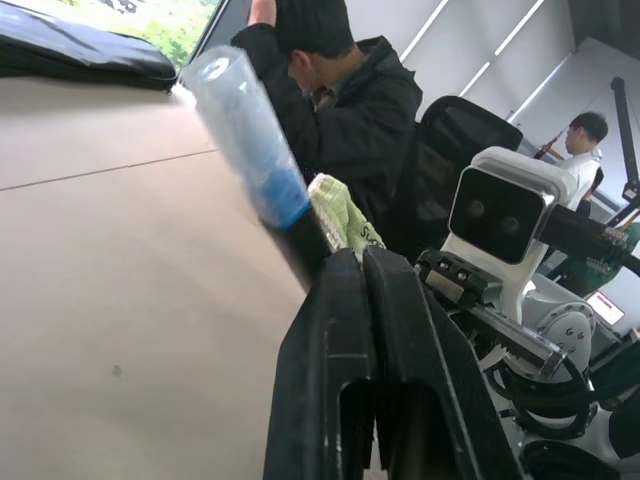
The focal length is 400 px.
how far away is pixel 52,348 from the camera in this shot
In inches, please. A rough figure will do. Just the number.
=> 8
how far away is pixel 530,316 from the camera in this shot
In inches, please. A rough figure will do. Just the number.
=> 10
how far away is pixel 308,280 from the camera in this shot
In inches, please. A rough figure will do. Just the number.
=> 3
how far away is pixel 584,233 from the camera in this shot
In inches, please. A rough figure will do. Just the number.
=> 6
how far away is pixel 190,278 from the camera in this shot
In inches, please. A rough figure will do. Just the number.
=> 13
